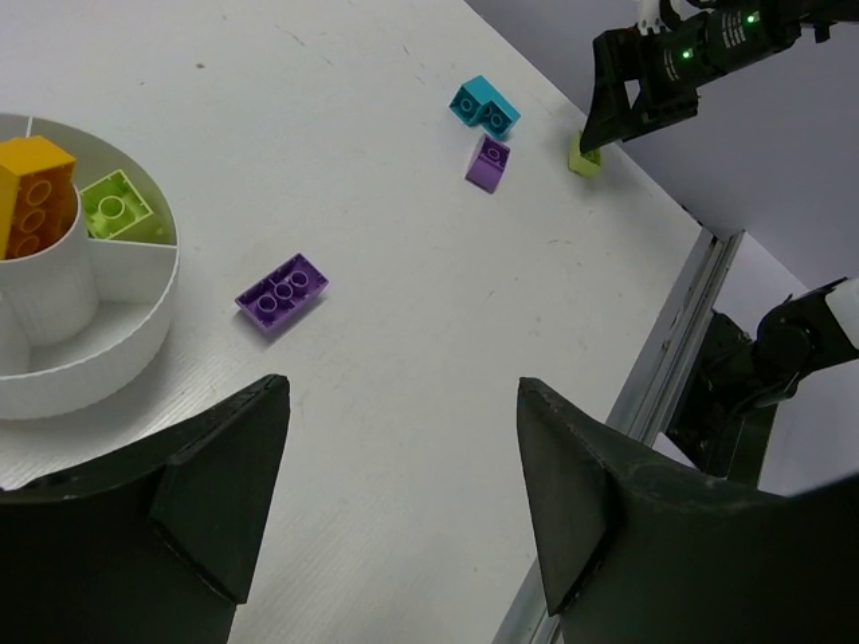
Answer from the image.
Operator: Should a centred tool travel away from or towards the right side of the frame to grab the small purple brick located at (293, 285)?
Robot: away from
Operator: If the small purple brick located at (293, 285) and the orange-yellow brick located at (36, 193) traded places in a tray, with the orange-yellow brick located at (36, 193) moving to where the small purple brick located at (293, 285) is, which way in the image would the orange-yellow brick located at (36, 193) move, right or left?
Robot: right
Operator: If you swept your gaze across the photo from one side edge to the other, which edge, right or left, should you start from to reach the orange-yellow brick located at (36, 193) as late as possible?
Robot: right
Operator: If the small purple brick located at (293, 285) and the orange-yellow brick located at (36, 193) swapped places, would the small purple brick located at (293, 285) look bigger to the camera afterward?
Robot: yes
